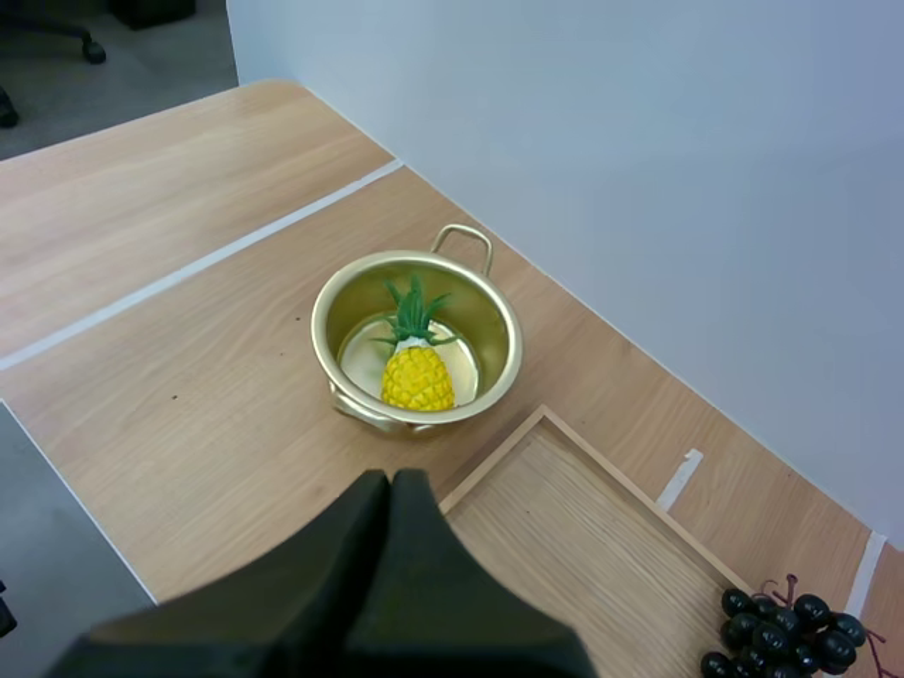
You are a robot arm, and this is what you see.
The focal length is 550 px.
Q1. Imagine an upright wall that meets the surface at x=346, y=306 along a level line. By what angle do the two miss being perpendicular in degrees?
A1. 81 deg

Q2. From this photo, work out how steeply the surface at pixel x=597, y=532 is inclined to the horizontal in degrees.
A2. 1 deg

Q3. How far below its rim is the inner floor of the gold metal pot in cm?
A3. 6.9cm

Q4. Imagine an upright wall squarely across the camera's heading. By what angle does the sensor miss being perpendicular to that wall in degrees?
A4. 37 deg

